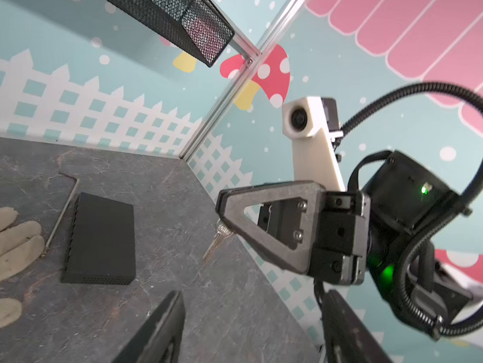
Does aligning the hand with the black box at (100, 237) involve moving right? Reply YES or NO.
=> NO
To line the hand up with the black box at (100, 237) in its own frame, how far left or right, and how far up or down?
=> Move 259 mm left and 197 mm down.
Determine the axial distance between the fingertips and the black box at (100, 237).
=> 261 mm or so.
